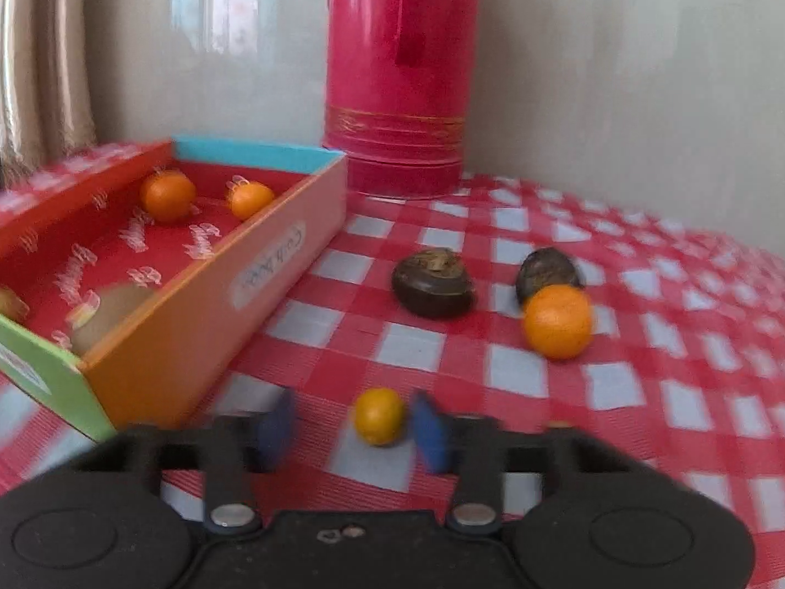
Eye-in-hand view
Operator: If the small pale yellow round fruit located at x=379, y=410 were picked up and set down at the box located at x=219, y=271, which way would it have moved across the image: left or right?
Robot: left
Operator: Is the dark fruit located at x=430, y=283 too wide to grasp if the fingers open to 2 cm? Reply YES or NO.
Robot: YES
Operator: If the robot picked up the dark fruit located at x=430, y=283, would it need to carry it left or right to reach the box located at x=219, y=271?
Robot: left
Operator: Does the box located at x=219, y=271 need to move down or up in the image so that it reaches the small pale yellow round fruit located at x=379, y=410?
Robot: down
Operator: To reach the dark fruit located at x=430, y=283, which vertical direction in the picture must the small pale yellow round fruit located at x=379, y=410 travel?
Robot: up
